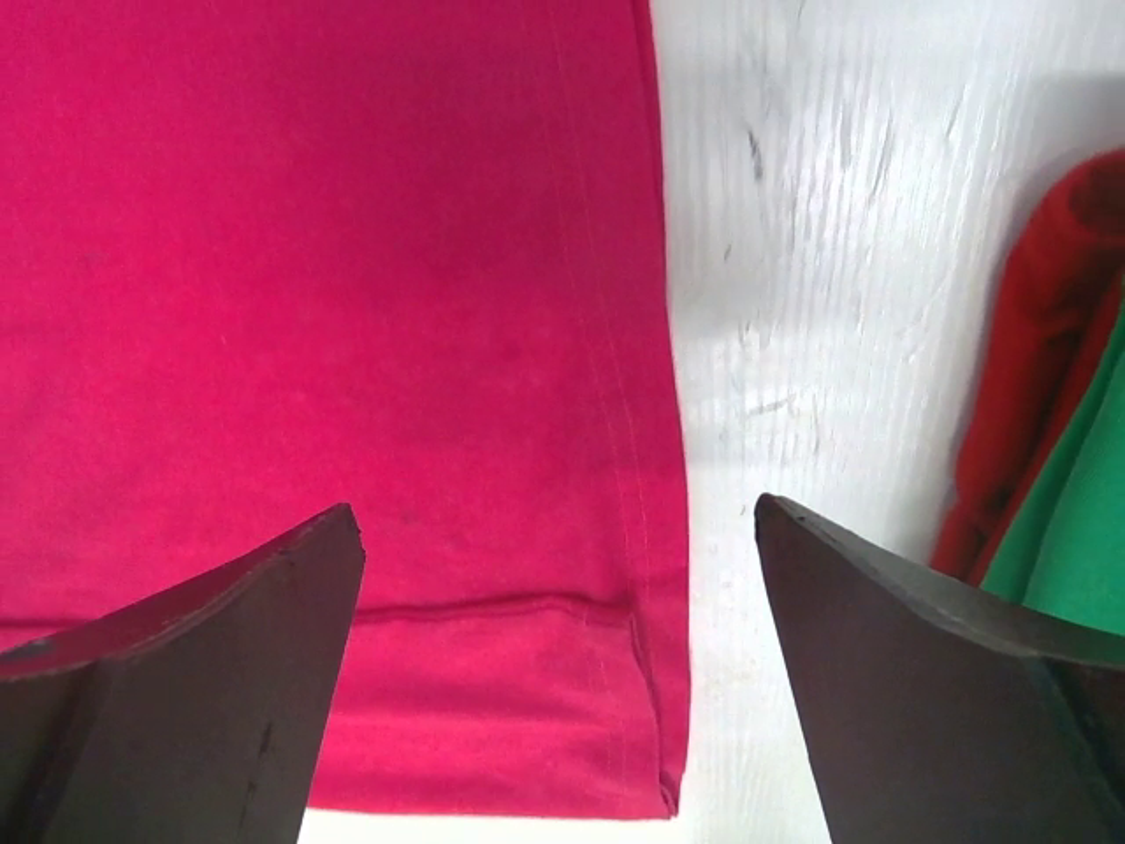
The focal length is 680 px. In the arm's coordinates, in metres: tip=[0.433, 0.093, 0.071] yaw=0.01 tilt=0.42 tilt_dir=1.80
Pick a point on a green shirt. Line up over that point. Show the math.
Green shirt: at (1073, 547)
Going straight down, the gripper lands at: (583, 412)
Error right in the picture ≈ 0.112 m
Error up in the picture ≈ -0.006 m
Picture right, in the arm's axes = (cos(yaw), sin(yaw)) = (cos(0.01), sin(0.01)) = (1.000, 0.010)
Picture up, in the arm's axes = (-sin(yaw), cos(yaw)) = (-0.010, 1.000)
Move = error right × picture right + error up × picture up = 0.112 × (1.000, 0.010) + (-0.006) × (-0.010, 1.000) = (0.112, -0.005) m
Goal = tip + move = (0.433, 0.093) + (0.112, -0.005) = (0.545, 0.088) m
Distance to move = √(0.112² + (-0.005)²) = 0.112 m
Lined up already (within 0.02 m)? 0.112 ≥ 0.02, so no
